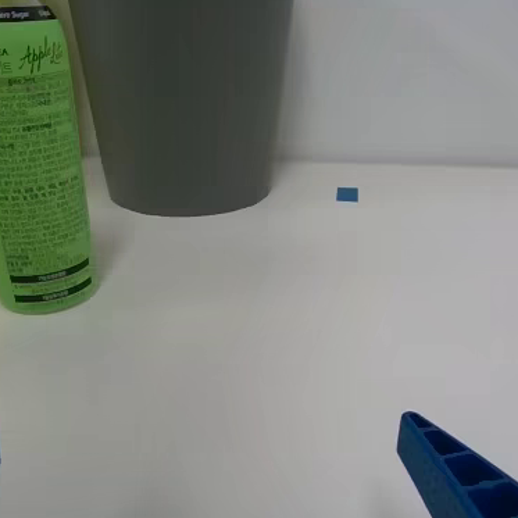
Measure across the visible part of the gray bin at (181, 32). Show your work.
Physical size ≈ 16.4 cm
Opposite edges: (81, 53), (285, 53)
Apparent size = 285 - 81 = 204 px
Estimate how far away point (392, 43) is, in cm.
53.4
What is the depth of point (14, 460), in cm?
22.7
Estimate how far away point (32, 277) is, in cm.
31.6
